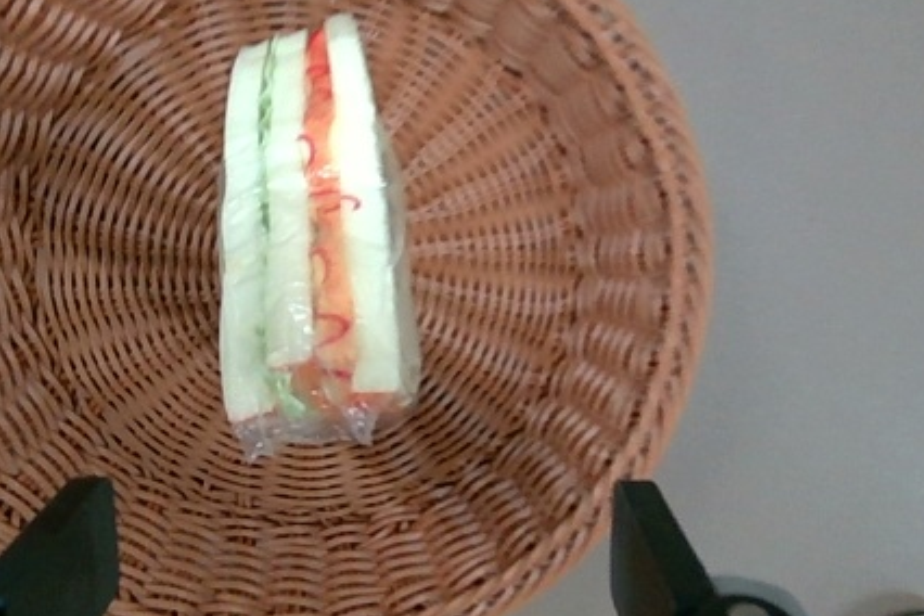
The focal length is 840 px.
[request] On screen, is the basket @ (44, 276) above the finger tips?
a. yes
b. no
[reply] a
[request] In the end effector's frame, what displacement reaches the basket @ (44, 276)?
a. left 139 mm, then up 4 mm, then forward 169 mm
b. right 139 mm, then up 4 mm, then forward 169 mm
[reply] a
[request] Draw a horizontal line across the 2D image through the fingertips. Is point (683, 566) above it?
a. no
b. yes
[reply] a
